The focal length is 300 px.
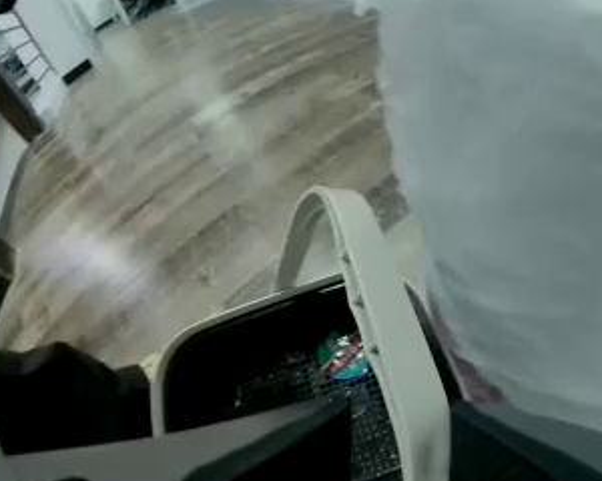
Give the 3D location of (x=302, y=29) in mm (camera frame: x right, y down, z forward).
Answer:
(-47, -938, 1243)

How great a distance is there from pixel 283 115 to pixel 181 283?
19.66 inches

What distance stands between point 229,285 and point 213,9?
8.699 feet

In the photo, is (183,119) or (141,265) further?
(183,119)

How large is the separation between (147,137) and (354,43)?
785 mm

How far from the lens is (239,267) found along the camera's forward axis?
566 mm

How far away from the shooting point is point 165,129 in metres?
1.021

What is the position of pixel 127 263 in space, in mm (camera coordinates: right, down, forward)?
(-398, 48, 697)

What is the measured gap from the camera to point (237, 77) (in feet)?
3.555

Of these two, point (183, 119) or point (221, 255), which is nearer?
point (221, 255)

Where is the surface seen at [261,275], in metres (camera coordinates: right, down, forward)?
(-0.068, 0.060, 0.540)

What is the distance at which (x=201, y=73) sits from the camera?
124.6 centimetres

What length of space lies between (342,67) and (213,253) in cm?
70.0

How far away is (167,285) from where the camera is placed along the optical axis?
0.611 metres

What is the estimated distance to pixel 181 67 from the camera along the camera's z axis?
4.627ft

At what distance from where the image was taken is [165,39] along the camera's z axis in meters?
2.052

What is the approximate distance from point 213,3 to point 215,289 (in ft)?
9.910

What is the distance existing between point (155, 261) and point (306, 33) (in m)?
1.106

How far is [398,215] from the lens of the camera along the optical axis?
0.507 metres

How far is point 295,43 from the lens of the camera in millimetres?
1143
